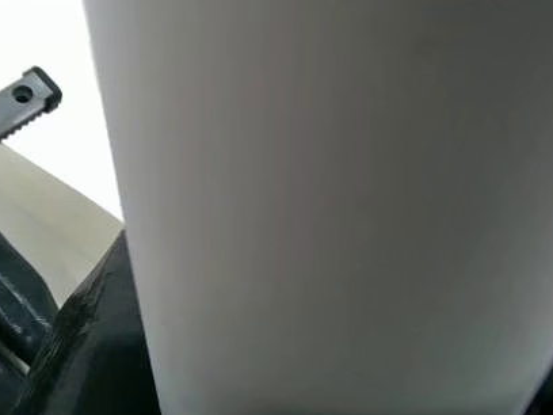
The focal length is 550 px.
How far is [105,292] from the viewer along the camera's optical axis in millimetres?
71

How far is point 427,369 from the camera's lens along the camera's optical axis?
0.208ft

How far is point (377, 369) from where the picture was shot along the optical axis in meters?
0.063

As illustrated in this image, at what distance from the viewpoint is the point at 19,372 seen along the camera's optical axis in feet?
0.452

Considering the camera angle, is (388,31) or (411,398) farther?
(411,398)

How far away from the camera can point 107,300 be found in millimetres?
71

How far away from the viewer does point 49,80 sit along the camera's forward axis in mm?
157

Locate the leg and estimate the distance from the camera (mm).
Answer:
[355, 120], 47 mm

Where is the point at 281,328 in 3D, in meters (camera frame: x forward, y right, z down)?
(0.061, 0.000, 0.013)

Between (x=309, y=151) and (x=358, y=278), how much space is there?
0.015 metres

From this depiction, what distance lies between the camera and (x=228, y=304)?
0.200 ft

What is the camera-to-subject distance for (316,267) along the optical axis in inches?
2.20

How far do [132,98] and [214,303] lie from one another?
2.4 centimetres

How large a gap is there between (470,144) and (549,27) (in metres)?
0.011

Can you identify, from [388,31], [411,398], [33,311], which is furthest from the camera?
[33,311]

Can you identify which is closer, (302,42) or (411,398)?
(302,42)

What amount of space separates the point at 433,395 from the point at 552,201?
0.090ft

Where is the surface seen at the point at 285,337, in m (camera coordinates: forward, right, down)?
(0.062, 0.001, 0.014)
